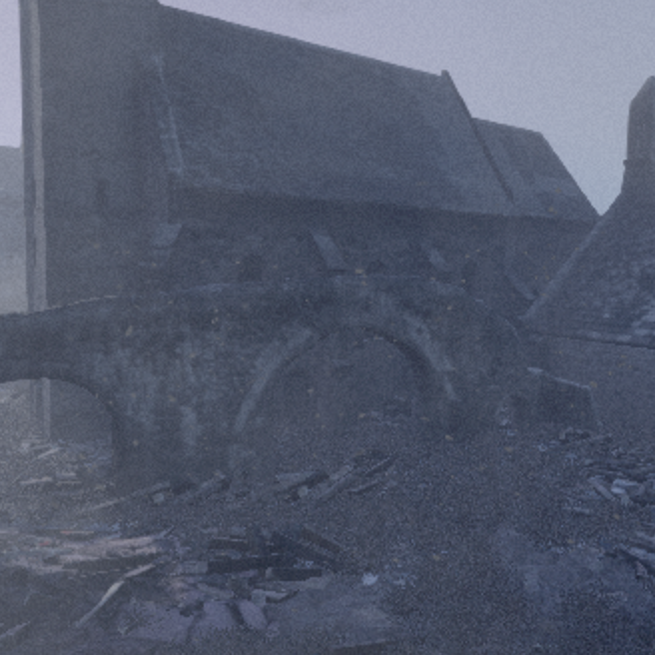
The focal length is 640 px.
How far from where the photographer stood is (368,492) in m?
14.0

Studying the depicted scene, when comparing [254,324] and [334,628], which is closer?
[334,628]

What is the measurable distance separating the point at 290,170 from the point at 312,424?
7.86m

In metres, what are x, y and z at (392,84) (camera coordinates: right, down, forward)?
(2.69, -9.71, 25.13)

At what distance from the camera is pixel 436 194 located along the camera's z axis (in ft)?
74.0

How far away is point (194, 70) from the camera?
20.5 m

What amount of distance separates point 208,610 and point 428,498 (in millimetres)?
5365

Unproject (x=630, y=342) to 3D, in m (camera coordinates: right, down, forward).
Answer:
(9.71, 0.48, 19.12)

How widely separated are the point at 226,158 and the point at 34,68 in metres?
5.58

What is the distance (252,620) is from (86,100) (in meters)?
15.2

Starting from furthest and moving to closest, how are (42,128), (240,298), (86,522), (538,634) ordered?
(42,128)
(240,298)
(86,522)
(538,634)

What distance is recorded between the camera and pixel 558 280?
923 inches

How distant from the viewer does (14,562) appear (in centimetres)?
1089

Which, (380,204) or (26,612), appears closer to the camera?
(26,612)

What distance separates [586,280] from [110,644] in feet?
64.0

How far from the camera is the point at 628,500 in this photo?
13153 mm

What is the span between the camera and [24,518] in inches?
531

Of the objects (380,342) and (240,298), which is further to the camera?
(380,342)

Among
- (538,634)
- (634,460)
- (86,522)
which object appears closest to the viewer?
(538,634)

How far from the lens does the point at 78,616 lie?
9516mm

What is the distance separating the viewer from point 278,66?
2247cm

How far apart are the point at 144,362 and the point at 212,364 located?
1.40 m

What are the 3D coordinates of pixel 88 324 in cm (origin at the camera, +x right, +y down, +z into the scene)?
(-448, -9, 1352)
